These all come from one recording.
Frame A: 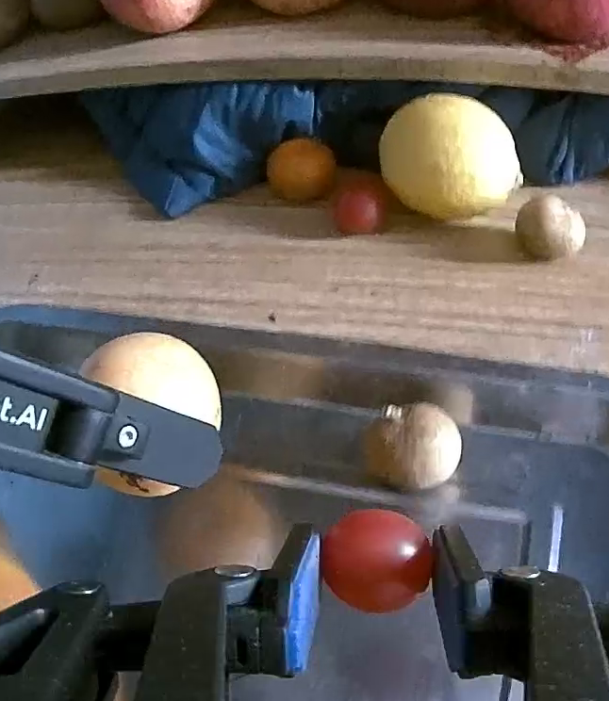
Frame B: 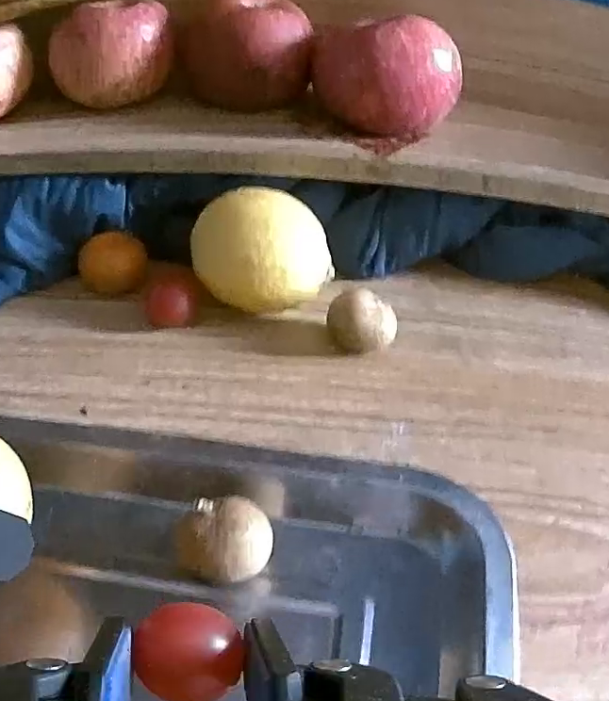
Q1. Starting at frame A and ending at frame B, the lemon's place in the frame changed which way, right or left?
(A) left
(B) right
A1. (A)

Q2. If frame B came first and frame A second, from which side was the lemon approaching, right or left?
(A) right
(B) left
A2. (B)

